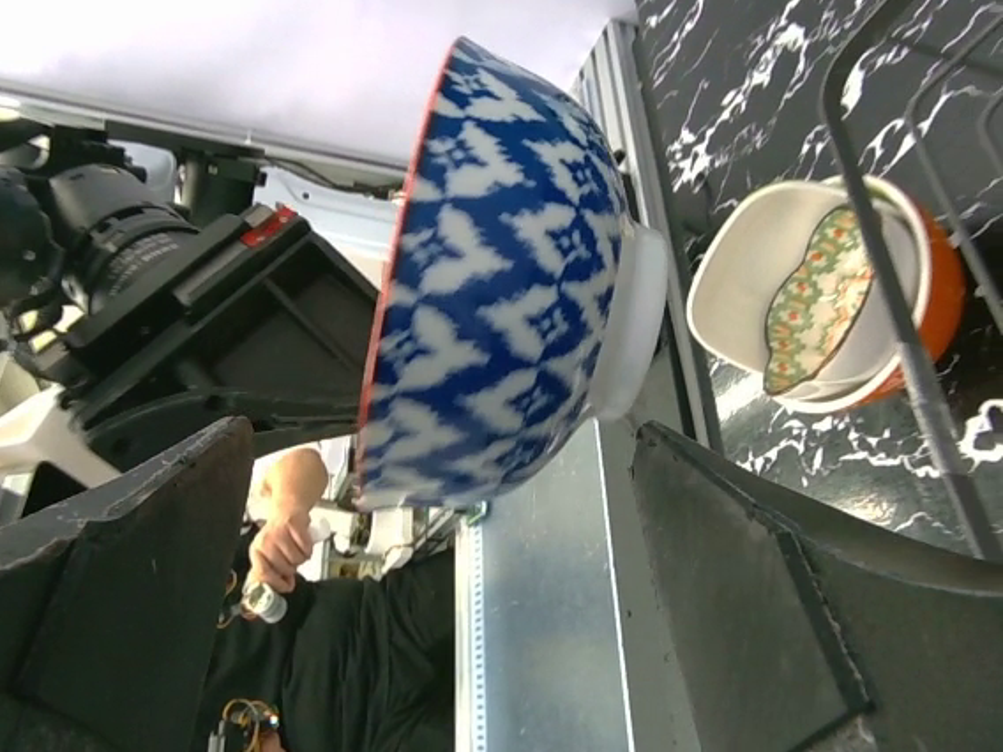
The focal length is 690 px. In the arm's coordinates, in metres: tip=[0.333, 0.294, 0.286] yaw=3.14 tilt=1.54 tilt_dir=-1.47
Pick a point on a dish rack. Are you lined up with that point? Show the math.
Dish rack: at (926, 394)
Where the gripper would land if lowered straight down: (546, 441)
Gap right in the image ≈ -0.003 m
Gap up in the image ≈ 0.036 m
Image right, in the arm's axes = (cos(yaw), sin(yaw)) = (cos(3.14), sin(3.14)) = (-1.000, 0.002)
Image up, in the arm's axes = (-sin(yaw), cos(yaw)) = (-0.002, -1.000)
Move = gap right × image right + gap up × image up = -0.003 × (-1.000, 0.002) + 0.036 × (-0.002, -1.000) = (0.003, -0.036) m
Target = tip + move = (0.333, 0.294) + (0.003, -0.036) = (0.336, 0.258) m
Distance to move = √(0.003² + (-0.036)²) = 0.036 m
Lined up (within 0.02 m)? 0.036 ≥ 0.02, so no
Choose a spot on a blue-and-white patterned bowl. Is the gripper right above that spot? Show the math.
Blue-and-white patterned bowl: at (498, 285)
Where the gripper would land if lowered straight down: (546, 441)
Gap right in the image ≈ 0.040 m (measured in the arm's xy plane; from this camera angle, the point appears left of the landing spot)
Gap up in the image ≈ 0.008 m
Image right, in the arm's axes = (cos(yaw), sin(yaw)) = (cos(3.14), sin(3.14)) = (-1.000, 0.002)
Image up, in the arm's axes = (-sin(yaw), cos(yaw)) = (-0.002, -1.000)
Move = gap right × image right + gap up × image up = 0.040 × (-1.000, 0.002) + 0.008 × (-0.002, -1.000) = (-0.040, -0.008) m
Target = tip + move = (0.333, 0.294) + (-0.040, -0.008) = (0.293, 0.286) m
Distance to move = √((-0.040)² + (-0.008)²) = 0.041 m
Lined up (within 0.02 m)? 0.041 ≥ 0.02, so no
